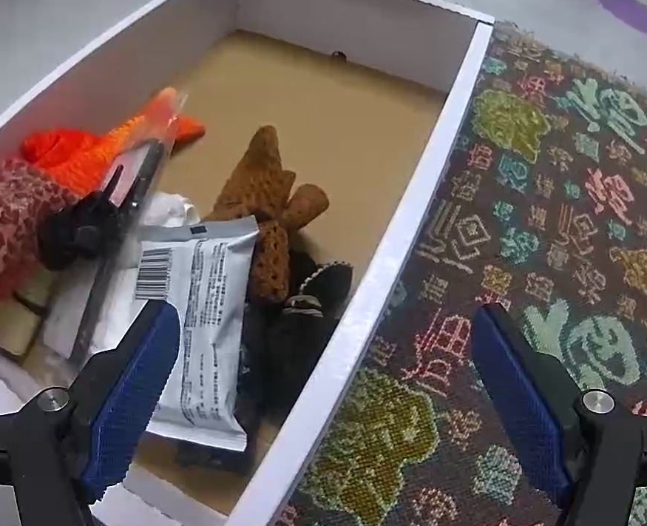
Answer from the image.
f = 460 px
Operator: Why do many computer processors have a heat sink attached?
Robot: A heat sink draws heat away from the processor so it doesn't overheat.
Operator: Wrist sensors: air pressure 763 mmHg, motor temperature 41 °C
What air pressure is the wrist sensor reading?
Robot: 763 mmHg
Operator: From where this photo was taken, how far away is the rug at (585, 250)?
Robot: 0.344 m, roughly.
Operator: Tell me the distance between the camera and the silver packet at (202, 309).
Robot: 0.226 m from the camera.
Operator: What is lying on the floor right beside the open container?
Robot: A patterned rug
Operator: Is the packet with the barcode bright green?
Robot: No, it's white or silver.
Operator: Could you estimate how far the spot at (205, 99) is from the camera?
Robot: About 0.432 m.
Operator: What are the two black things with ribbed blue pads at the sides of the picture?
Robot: The gripper's fingers
